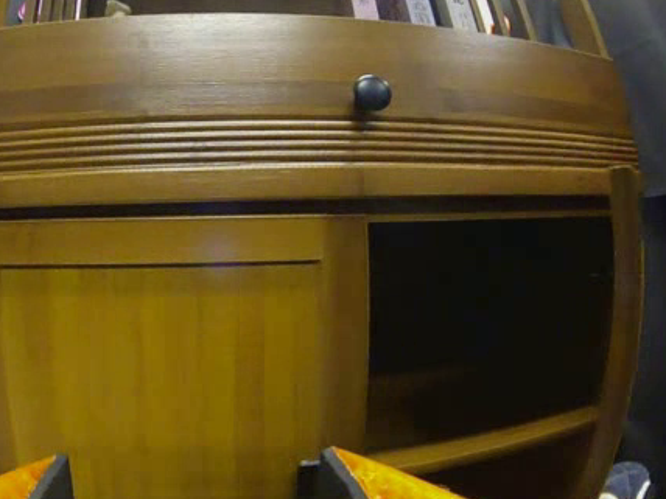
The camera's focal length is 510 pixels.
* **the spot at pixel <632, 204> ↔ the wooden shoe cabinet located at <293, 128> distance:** 28 centimeters
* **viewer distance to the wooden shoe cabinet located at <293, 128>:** 30 centimeters
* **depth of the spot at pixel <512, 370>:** 58 centimeters
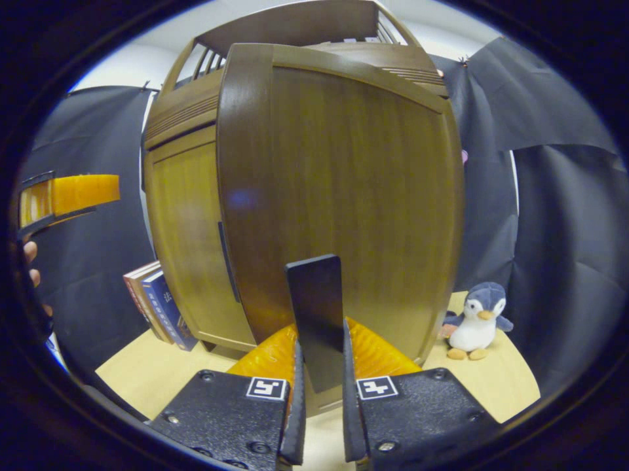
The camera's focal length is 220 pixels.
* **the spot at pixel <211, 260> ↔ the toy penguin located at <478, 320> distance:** 57 centimeters
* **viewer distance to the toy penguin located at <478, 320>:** 33 centimeters
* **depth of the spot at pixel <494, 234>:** 73 centimeters
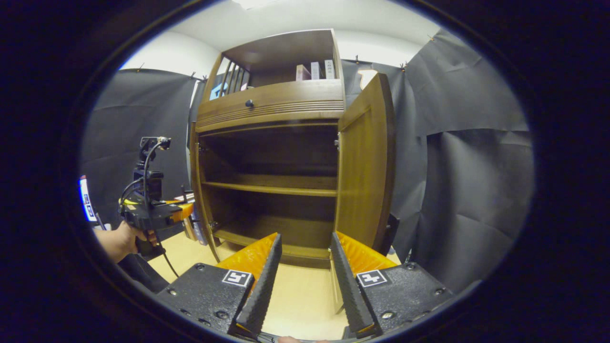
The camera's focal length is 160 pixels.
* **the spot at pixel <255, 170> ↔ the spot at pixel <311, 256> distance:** 53 centimeters
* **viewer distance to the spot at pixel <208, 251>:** 56 centimeters
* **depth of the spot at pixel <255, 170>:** 76 centimeters
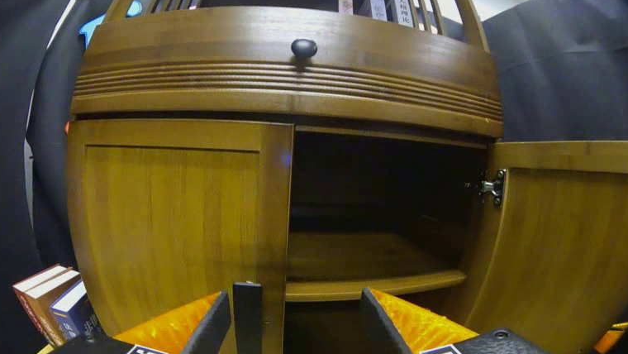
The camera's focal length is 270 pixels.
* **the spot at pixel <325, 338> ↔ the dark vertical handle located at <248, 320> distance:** 34 centimeters
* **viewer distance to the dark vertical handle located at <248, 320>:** 25 centimeters
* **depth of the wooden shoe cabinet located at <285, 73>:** 24 centimeters
